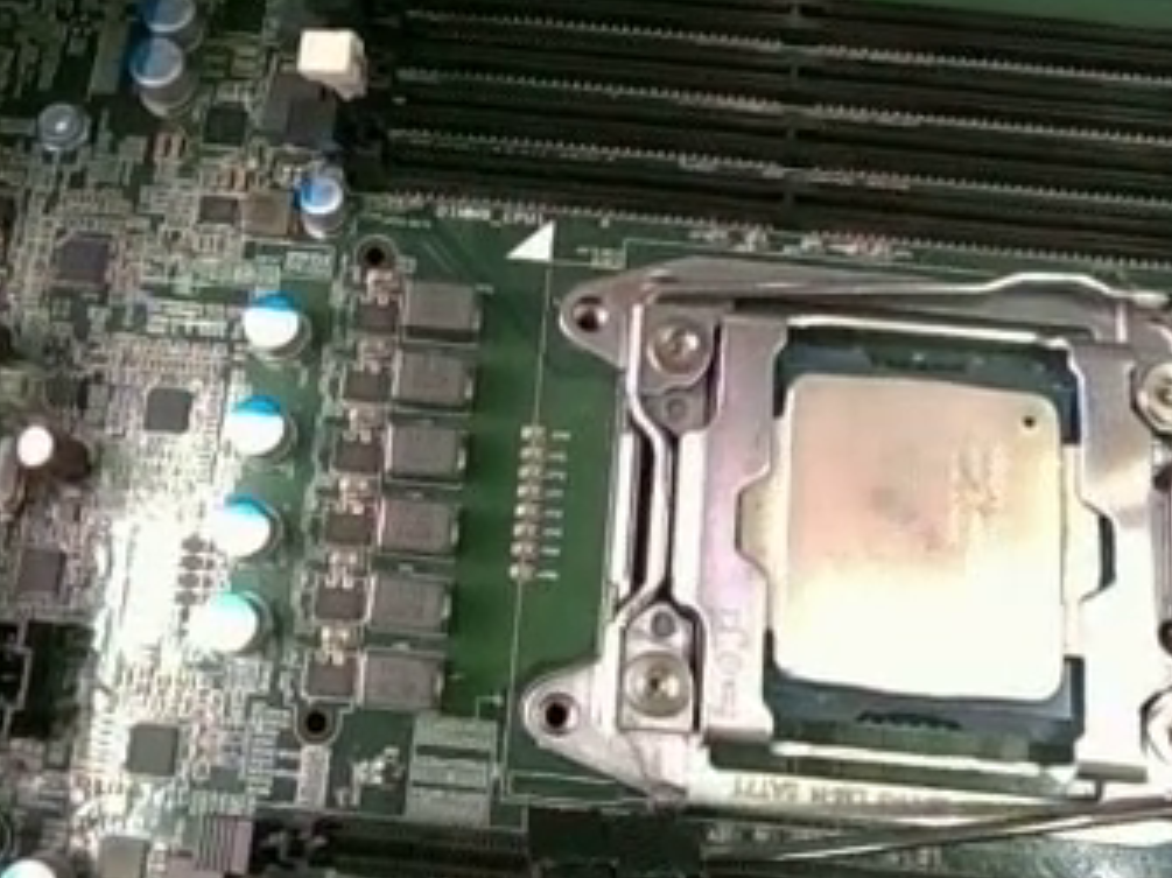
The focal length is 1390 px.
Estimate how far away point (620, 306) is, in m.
0.201
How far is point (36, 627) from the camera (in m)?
0.183
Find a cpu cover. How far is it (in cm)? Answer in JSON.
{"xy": [697, 477], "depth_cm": 18.9}
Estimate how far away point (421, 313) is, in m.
0.195
